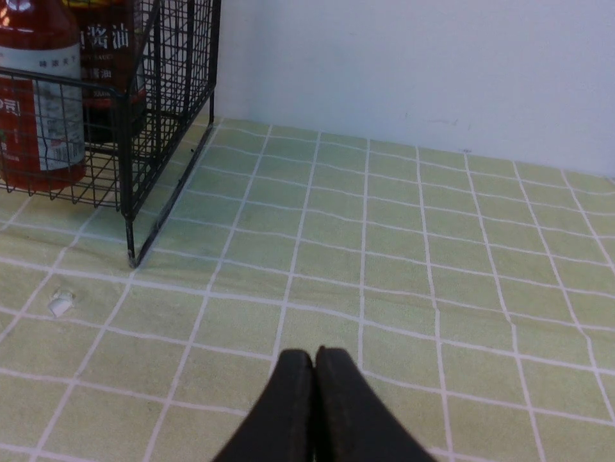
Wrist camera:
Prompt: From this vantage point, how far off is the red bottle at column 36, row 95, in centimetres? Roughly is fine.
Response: 34 centimetres

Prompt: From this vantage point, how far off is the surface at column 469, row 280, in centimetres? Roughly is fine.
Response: 42 centimetres

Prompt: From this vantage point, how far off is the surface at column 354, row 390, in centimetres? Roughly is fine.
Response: 10 centimetres

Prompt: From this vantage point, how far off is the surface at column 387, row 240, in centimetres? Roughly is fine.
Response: 45 centimetres

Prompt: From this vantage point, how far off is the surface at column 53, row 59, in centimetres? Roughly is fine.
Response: 32 centimetres

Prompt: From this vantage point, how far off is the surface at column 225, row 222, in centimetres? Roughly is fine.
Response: 44 centimetres

